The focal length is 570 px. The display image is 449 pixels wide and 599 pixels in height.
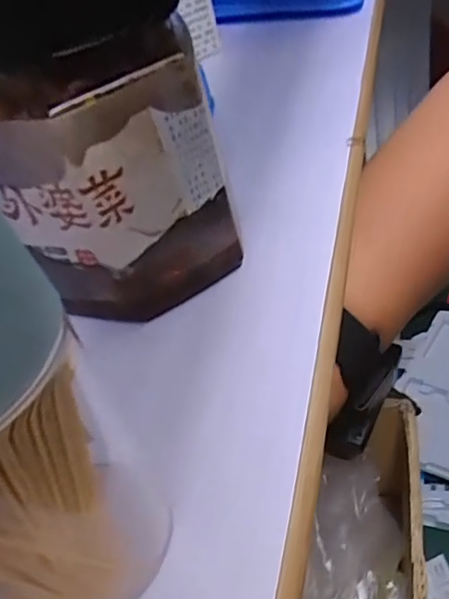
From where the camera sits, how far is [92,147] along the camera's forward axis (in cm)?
16.6

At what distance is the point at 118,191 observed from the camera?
0.573 feet

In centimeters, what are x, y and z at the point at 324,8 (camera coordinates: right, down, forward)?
(7.0, -17.9, 40.5)

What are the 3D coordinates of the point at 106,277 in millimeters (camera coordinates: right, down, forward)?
(-33, -4, 189)

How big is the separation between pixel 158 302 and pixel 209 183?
0.133 ft

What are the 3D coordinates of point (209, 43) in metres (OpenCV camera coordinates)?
(-0.003, -0.143, 0.382)

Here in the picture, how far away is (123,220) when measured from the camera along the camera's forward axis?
0.586 feet

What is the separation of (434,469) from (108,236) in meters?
0.572

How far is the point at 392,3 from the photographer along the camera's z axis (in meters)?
0.900

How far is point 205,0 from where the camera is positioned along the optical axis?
37.2 centimetres

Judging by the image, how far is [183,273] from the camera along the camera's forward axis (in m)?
0.195

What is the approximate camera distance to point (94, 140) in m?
0.165

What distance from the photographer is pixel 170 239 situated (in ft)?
0.621

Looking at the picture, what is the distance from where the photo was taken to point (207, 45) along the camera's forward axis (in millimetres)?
382

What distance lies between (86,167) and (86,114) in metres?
0.013
